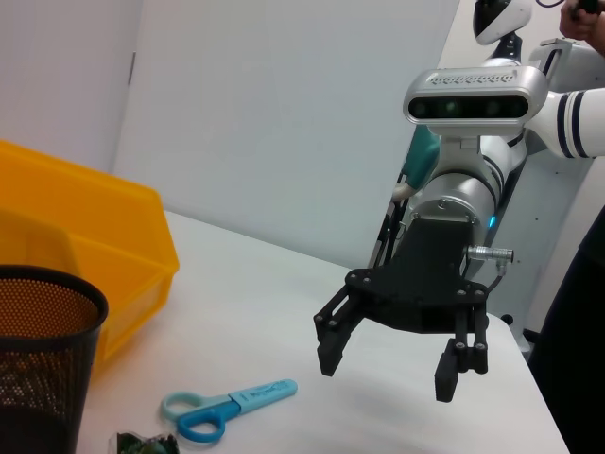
the point at [164, 78] / the scissors at [227, 407] distance (inches)	21
the bin at [95, 247] / the pen holder at [43, 351] distance (inches)	9
the point at [192, 308] / the point at [457, 439] distance (inches)	11
the point at [267, 192] / the point at [200, 66] distance (inches)	8
the point at [178, 279] / the point at [95, 404] distance (inches)	9
the point at [200, 66] vs the pen holder at [43, 351] nearer	pen holder at [43, 351]
the bin at [95, 247] z distance from camera (inches)	20
